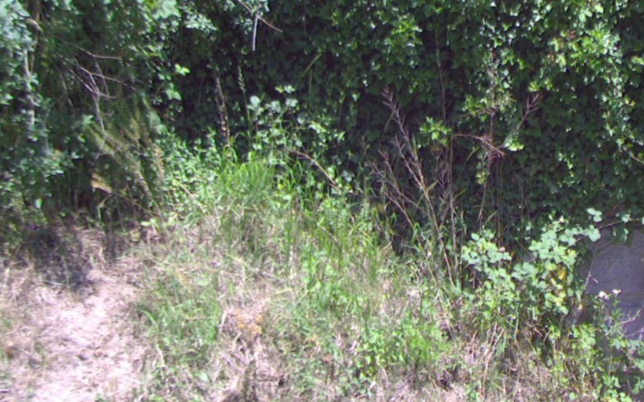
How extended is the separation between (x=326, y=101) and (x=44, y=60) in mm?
1453

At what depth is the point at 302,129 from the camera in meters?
4.31

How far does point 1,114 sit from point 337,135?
169cm

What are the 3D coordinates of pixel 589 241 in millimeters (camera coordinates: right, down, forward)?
(1431, 208, 3984)

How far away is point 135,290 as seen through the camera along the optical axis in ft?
9.88

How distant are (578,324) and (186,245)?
215 cm

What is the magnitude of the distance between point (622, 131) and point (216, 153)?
2075 mm

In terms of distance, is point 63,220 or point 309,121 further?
point 309,121

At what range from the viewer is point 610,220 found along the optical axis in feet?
13.1

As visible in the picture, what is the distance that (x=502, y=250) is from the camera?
13.6 feet

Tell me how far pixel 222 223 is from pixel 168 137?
3.18 ft

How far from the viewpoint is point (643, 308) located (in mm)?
3942

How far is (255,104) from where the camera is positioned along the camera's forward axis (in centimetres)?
391

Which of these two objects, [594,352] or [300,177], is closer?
[594,352]

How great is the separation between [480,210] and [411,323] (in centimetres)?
103

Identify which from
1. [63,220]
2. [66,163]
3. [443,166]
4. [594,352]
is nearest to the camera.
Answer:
[63,220]

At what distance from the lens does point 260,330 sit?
2.96 m

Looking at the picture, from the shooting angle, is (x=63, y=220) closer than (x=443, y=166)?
Yes

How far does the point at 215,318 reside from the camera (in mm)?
2907

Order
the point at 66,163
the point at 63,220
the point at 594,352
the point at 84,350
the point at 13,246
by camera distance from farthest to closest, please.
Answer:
the point at 594,352
the point at 66,163
the point at 63,220
the point at 13,246
the point at 84,350

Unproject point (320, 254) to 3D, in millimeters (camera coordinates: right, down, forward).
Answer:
(-1, 240, 3491)

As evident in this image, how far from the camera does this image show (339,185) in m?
4.07

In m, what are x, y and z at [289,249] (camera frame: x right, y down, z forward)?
(-0.15, 0.23, 3.59)
